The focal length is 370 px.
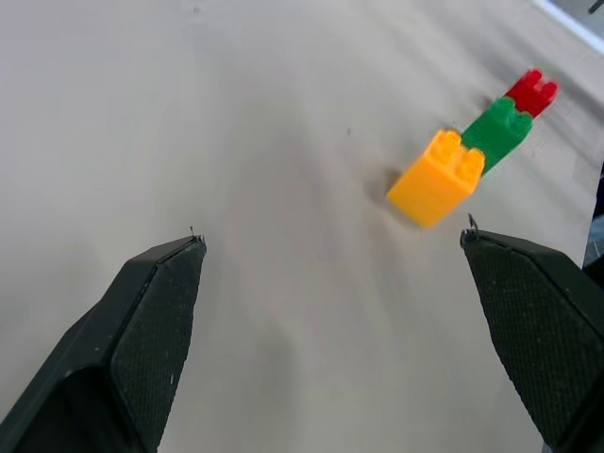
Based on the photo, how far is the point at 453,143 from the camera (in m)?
0.193

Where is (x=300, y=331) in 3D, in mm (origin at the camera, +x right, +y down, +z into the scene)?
(-1, 42, 152)

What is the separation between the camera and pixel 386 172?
0.235 meters

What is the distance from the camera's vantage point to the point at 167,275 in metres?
0.076

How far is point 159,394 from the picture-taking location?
69 mm

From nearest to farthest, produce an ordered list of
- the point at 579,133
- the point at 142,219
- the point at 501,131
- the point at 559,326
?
the point at 559,326 < the point at 142,219 < the point at 501,131 < the point at 579,133

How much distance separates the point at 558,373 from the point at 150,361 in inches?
2.84

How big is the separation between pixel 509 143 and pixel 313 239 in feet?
0.488

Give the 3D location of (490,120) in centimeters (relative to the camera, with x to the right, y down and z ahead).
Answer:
(12.0, -6.8, 23.4)

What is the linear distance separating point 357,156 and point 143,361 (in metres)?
0.193

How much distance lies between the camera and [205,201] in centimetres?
17.1

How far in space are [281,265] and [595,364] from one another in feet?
0.401

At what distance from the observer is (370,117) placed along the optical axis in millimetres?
265

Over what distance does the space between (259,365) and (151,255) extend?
0.242ft

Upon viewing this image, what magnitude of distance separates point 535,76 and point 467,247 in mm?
269

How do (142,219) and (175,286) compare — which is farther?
(142,219)

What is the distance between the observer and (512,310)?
0.255 feet

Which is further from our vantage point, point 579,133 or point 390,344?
point 579,133

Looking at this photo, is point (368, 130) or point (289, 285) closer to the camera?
point (289, 285)

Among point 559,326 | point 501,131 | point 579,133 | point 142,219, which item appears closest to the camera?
point 559,326

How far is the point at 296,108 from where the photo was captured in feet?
0.788

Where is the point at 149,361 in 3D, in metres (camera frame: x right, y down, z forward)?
(-0.027, 0.024, 0.066)

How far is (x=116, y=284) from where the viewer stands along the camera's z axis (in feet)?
0.231
